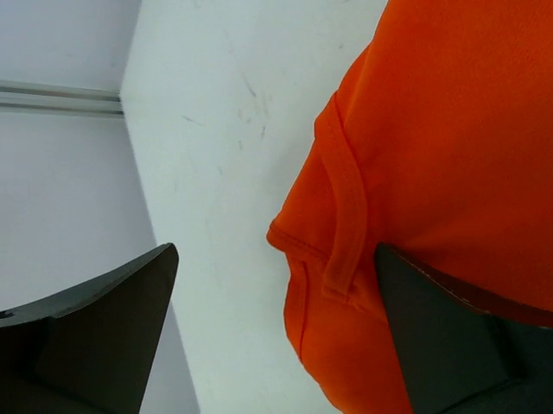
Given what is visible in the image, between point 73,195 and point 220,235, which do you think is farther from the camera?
point 73,195

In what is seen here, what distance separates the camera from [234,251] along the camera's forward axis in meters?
0.263

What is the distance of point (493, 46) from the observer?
0.101 meters

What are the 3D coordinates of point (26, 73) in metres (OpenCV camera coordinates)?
(-0.325, -0.179, 0.432)

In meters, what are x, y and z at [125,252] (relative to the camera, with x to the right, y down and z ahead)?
(-0.204, 0.053, 0.450)

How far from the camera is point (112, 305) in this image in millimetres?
93

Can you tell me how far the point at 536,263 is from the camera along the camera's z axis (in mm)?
101

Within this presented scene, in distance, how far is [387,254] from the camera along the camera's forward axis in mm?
134

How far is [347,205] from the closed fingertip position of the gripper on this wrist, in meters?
0.037

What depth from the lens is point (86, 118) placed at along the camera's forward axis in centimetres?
48.9

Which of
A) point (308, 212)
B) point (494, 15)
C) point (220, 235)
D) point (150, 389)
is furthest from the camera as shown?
point (150, 389)

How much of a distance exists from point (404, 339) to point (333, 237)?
52mm

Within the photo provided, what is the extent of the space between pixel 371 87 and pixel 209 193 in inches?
7.40

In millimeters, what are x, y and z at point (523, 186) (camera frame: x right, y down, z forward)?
(74, -8, 101)

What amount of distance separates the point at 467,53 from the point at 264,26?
13.5 cm

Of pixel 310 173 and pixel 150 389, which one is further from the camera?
pixel 150 389

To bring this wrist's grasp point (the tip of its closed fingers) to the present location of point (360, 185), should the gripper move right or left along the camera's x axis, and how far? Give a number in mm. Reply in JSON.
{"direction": "right", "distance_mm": 35}

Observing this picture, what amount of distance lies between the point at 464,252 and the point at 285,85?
131 mm

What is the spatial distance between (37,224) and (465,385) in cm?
46.7

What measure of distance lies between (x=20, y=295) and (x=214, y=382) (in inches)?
9.45

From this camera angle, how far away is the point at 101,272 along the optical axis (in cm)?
42.5

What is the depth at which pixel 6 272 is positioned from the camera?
37.0cm

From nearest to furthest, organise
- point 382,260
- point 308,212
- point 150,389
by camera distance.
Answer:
point 382,260 → point 308,212 → point 150,389

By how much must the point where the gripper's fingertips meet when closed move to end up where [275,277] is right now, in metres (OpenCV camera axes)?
(-0.001, 0.026, 0.074)

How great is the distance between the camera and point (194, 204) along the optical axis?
31.4 cm

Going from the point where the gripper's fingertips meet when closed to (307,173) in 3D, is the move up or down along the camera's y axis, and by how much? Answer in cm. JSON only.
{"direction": "up", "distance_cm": 3.5}

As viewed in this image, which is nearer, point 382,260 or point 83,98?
point 382,260
